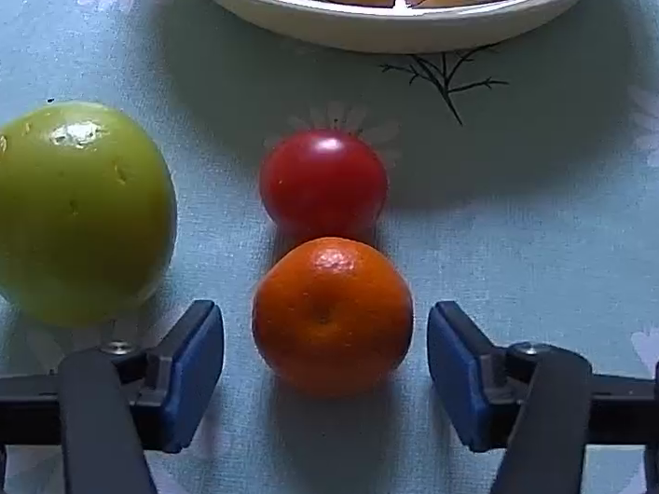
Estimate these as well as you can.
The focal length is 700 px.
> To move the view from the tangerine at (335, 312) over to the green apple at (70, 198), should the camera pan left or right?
Left
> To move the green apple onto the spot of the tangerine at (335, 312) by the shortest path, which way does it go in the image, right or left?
Right
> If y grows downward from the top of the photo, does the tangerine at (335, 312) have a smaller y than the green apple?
No
